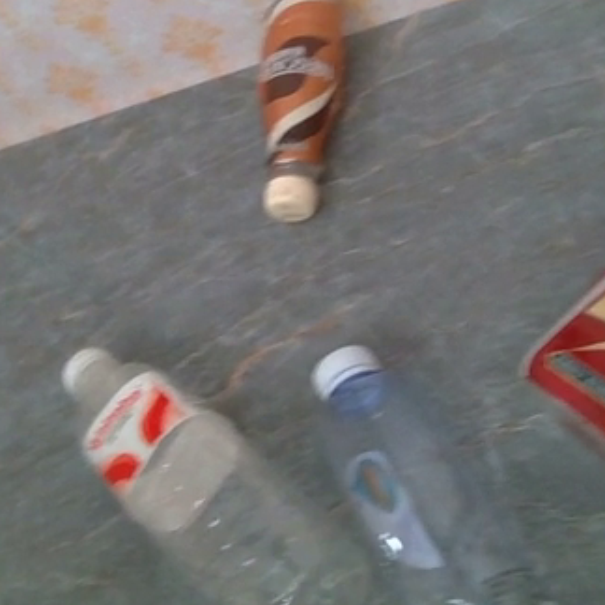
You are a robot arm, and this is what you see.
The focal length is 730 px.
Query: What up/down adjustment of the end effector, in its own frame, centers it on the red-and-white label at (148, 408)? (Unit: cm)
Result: down: 19 centimetres
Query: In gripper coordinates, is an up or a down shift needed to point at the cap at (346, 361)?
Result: down
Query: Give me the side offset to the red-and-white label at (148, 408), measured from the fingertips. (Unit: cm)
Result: left: 7 centimetres
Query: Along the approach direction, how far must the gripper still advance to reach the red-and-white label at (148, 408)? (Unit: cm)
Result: ~22 centimetres
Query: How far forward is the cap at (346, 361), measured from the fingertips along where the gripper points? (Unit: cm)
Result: ~22 centimetres
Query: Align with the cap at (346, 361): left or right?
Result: right
